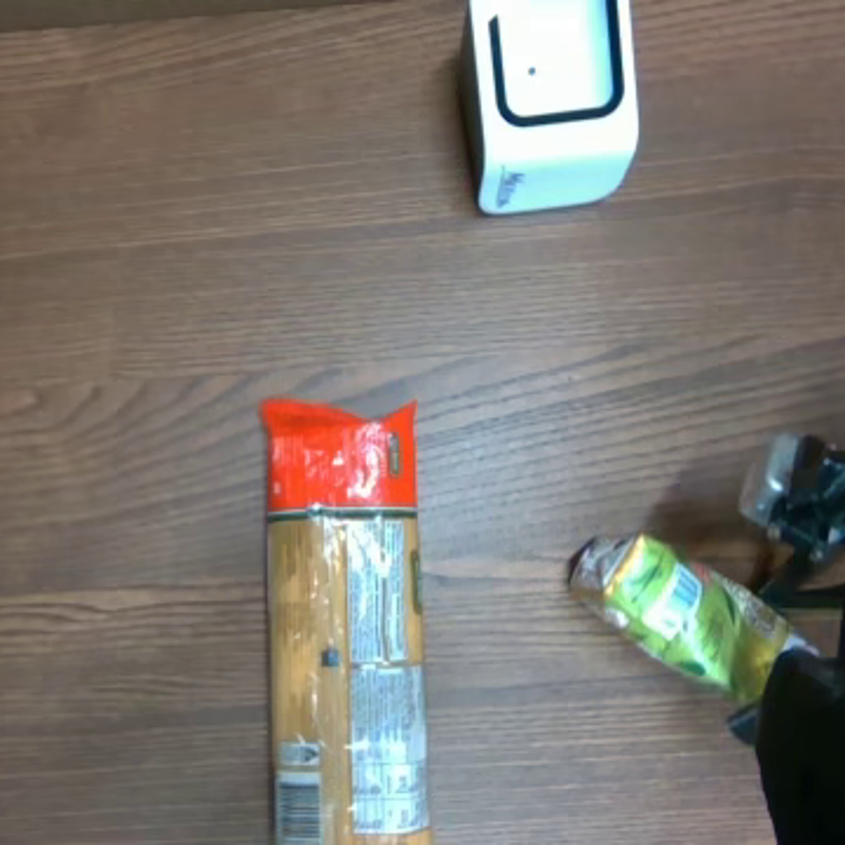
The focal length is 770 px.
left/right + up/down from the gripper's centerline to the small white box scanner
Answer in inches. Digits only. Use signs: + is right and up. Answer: +4.4, +3.0
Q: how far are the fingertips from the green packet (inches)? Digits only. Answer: 13.5
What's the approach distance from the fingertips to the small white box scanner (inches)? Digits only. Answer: 15.9
